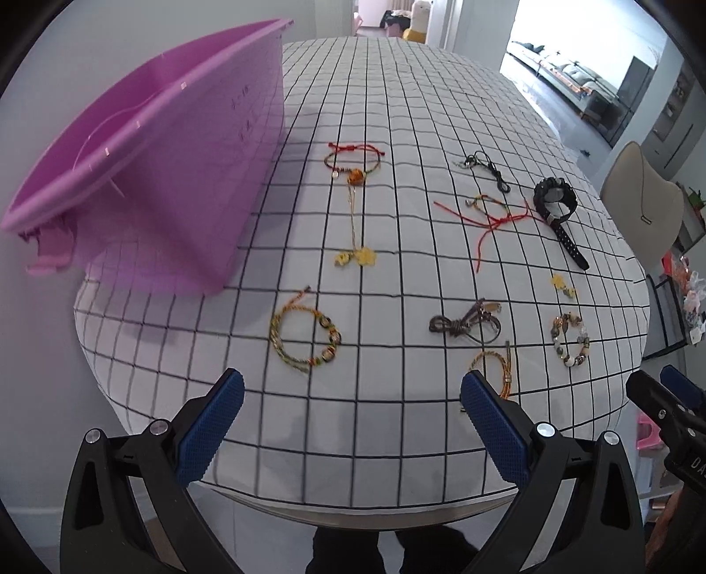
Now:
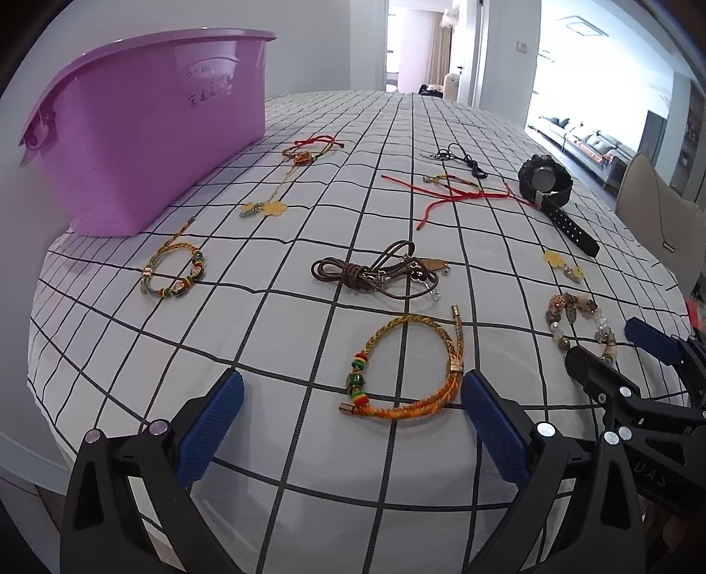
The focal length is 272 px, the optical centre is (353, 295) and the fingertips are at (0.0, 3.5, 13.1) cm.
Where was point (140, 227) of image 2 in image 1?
[222, 282]
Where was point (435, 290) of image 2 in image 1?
[495, 327]
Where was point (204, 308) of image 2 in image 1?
[360, 369]
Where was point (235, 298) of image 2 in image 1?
[383, 357]
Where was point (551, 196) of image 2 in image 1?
[560, 218]
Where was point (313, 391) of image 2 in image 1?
[448, 404]
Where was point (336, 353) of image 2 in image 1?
[454, 380]
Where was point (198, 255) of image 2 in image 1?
[327, 320]
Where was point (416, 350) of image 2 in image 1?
[490, 370]
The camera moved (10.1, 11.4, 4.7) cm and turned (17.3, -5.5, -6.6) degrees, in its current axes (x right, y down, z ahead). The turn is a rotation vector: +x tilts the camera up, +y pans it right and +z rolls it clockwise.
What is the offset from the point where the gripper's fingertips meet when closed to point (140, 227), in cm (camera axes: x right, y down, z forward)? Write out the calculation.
Match in image 1: (222, 282)
Lens distortion: too large to triangulate
Depth ≈ 19.4 cm
Right of the camera ≈ -20.3 cm
Down from the camera ≈ -6.6 cm
Offset = (right, down, depth) − fingertips = (-20.3, -6.6, 19.4) − (0.0, 3.5, 13.1) = (-20.3, -10.1, 6.3) cm
Between the fingers? no
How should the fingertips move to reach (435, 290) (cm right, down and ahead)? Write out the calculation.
Match in image 1: (495, 327)
Lens distortion: large, but it has little effect on this depth
Without the rotation = (495, 327) rotated by (-17.3, 5.5, 6.6) degrees = (536, 442)
Disparity in y = 442 − 290 = 152 px
Pixels from centre = 442 − 295 = 147 px
Depth = (focal length × move down − pixels from centre × move ahead) / disparity = (272 × 11.4 − 147 × 4.7) / 152 = (3100.8 − 690.9) / 152 = 2409.9 / 152 = 15.9 cm
Right of the camera ≈ 5.0 cm
Down from the camera ≈ -0.3 cm
Offset = (right, down, depth) − fingertips = (5.0, -0.3, 15.9) − (0.0, 3.5, 13.1) = (5.0, -3.8, 2.8) cm
Between the fingers? no
